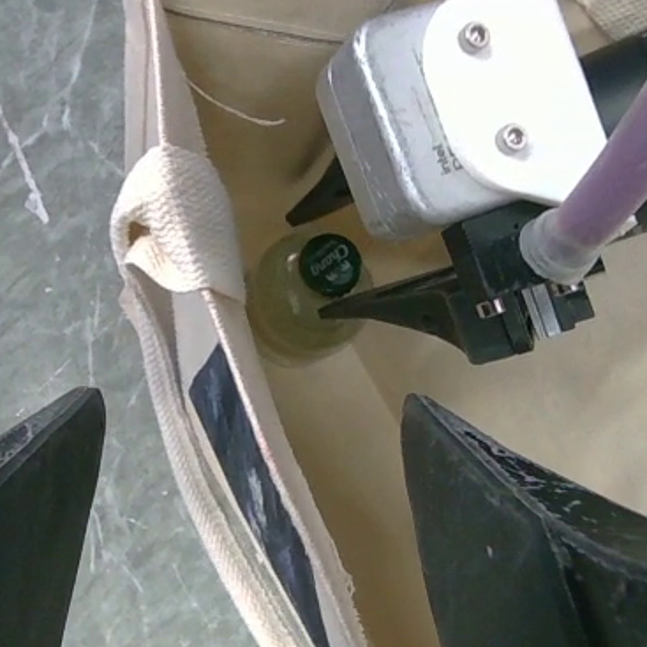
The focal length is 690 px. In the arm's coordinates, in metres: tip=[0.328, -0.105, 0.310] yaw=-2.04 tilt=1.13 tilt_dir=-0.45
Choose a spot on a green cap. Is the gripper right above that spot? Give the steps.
Green cap: at (327, 260)
Where the gripper would land: (291, 470)
Offset right in the image ≈ 0.019 m
Offset up in the image ≈ 0.079 m
Image right, in the arm's axes = (cos(yaw), sin(yaw)) = (cos(-2.04), sin(-2.04)) = (-0.452, -0.892)
Image up, in the arm's axes = (-sin(yaw), cos(yaw)) = (0.892, -0.452)
Move = offset right * image right + offset up * image up = 0.019 * (-0.452, -0.892) + 0.079 * (0.892, -0.452) = (0.062, -0.053) m
New position = tip + move = (0.328, -0.105) + (0.062, -0.053) = (0.390, -0.158) m
Distance to move = sqrt(0.062^2 + (-0.053)^2) = 0.082 m
Lined up (within 0.02 m)? 0.082 >= 0.02, so no
